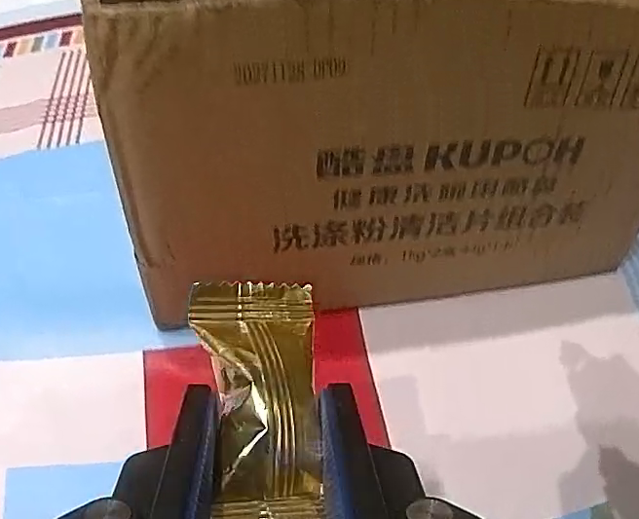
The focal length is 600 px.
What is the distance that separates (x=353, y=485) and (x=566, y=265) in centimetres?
21.8

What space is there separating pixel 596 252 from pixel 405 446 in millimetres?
130

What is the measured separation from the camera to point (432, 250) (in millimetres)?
242

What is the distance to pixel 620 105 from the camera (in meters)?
0.196

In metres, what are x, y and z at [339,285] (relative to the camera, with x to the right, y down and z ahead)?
(0.008, 0.011, 0.250)

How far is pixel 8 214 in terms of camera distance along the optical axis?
303 mm

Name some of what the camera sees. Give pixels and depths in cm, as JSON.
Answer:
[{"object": "gold-wrapped snack", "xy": [260, 402], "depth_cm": 11.8}, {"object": "table", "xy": [518, 397], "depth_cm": 24.6}]

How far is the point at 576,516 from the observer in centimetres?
21.1

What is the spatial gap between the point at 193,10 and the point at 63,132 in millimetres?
240

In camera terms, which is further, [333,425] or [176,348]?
[176,348]

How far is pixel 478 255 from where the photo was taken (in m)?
0.250

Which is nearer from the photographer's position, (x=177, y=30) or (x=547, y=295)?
(x=177, y=30)

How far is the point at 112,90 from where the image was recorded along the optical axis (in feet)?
0.530

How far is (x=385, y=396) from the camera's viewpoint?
245 millimetres

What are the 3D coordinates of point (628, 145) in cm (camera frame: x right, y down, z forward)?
(12.3, -4.4, 21.2)

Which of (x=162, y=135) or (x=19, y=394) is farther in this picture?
(x=19, y=394)

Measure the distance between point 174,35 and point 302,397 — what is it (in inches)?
3.96

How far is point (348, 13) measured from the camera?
155mm
